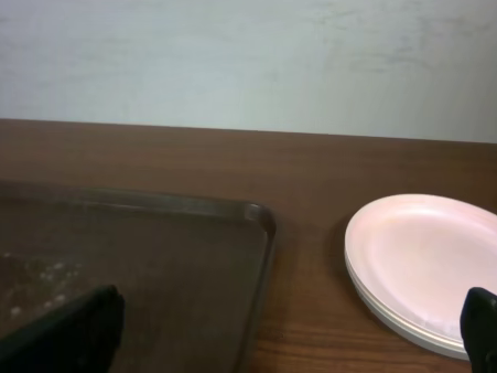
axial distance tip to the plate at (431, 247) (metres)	0.225
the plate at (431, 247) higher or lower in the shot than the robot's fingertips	higher
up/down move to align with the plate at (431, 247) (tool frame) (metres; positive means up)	-0.146
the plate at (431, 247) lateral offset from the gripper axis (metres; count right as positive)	0.141
